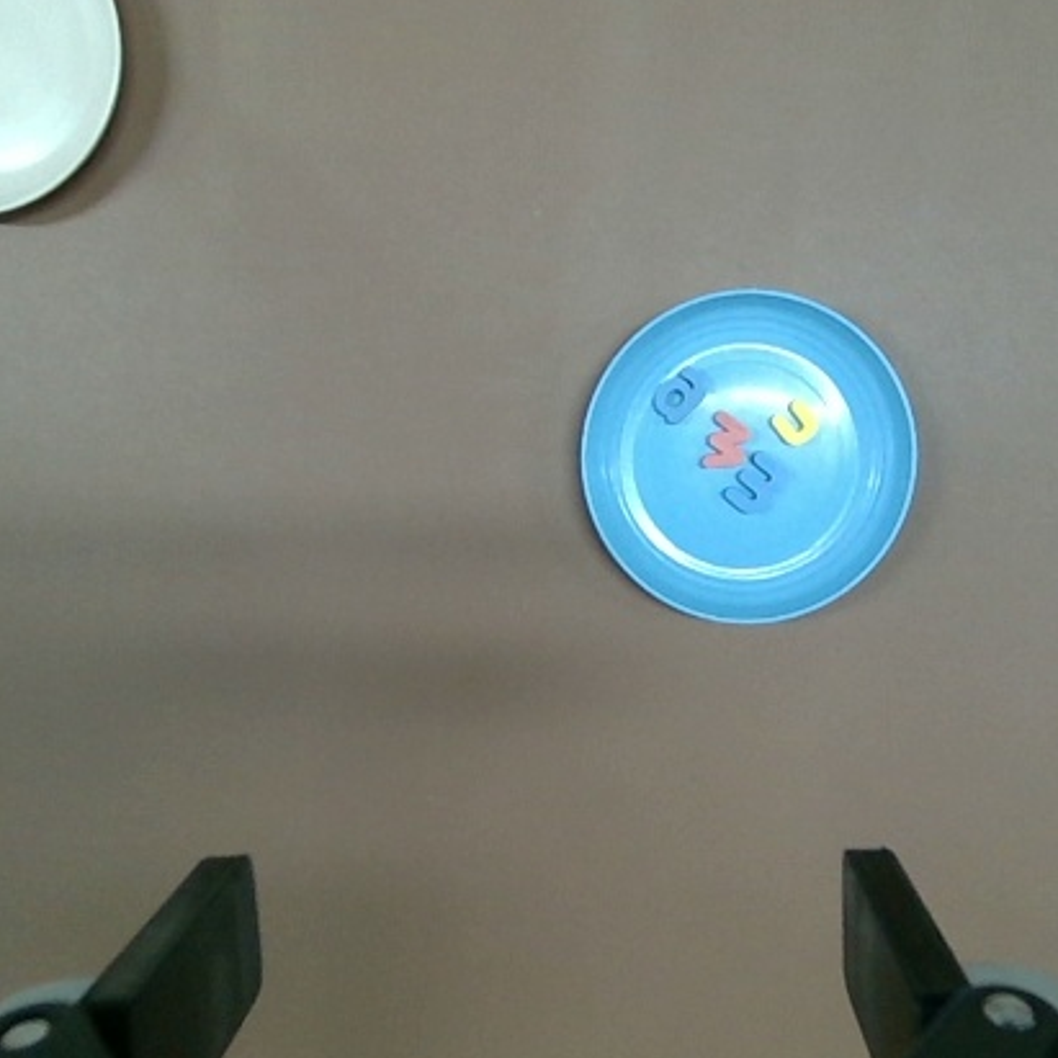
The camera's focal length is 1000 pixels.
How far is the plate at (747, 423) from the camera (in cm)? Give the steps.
Physical size ≈ 19.6 cm
Opposite edges: (583, 456), (915, 456)
Size in pixels = 915 − 583 = 332 px
Distance from the camera = focal length × physical size ÷ size in pixels = 1000 × 19.6 ÷ 332 = 59.0 cm
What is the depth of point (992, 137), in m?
0.587
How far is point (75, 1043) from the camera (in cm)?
10.2
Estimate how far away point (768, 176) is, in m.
0.595
